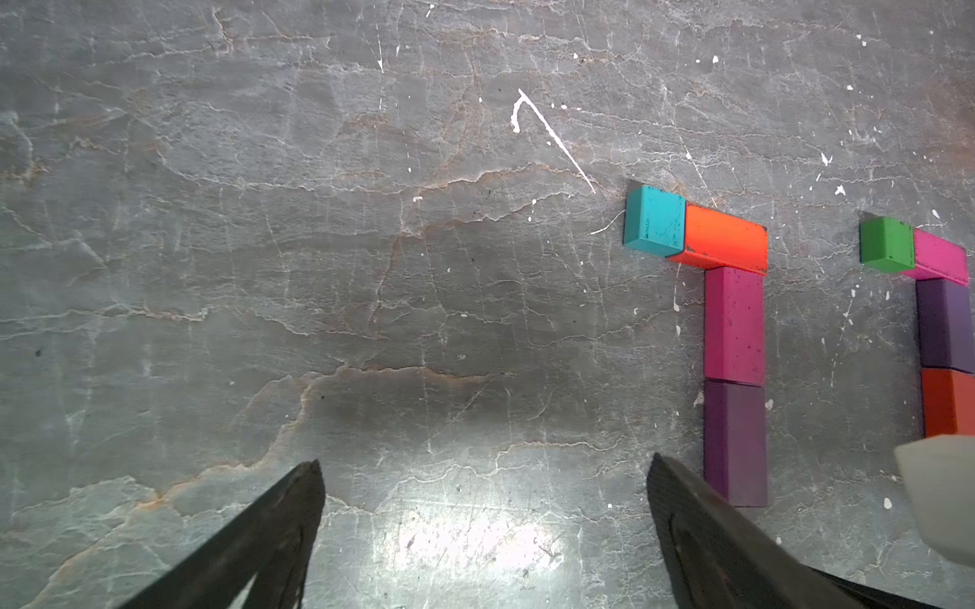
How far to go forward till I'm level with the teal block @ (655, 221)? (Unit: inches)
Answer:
4.8 inches
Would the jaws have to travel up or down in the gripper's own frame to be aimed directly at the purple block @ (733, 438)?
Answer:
down
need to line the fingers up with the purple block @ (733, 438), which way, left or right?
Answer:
right
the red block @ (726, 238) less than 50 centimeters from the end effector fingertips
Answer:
yes
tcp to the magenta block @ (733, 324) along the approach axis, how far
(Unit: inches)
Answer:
4.0 inches
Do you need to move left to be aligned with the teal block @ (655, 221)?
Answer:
no
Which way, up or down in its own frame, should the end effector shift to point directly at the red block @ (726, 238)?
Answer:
up
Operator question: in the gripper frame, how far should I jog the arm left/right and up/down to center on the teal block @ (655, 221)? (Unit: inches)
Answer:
right 3.7 inches / up 1.4 inches
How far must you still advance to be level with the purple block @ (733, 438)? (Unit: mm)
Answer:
68 millimeters
